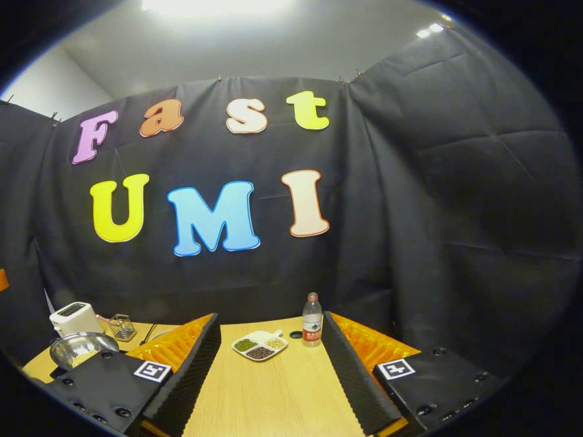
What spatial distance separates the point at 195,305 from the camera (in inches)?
29.29

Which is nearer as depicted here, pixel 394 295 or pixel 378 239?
pixel 394 295

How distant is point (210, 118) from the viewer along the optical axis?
821 millimetres

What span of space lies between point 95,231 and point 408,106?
145.2cm

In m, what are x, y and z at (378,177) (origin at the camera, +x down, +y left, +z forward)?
(-0.211, -0.398, 0.886)

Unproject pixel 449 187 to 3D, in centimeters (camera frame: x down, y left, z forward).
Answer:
(-12.0, -51.8, 54.1)

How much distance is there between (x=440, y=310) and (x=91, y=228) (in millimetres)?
1480

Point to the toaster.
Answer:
[74,318]

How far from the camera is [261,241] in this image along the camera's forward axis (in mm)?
825

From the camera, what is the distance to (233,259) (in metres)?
0.80

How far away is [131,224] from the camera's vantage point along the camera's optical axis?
2.279 feet

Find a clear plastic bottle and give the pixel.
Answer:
[312, 320]

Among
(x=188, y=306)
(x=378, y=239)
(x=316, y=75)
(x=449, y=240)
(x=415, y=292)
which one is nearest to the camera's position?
(x=449, y=240)

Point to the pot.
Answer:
[83,348]

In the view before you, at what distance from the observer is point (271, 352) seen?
1.733ft

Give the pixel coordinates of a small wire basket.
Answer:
[122,327]

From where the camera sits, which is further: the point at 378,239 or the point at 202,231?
the point at 378,239

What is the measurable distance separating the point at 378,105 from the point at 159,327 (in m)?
1.49

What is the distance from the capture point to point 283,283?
830 mm

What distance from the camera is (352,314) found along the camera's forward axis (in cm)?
85.5

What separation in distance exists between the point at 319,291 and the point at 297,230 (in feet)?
1.05
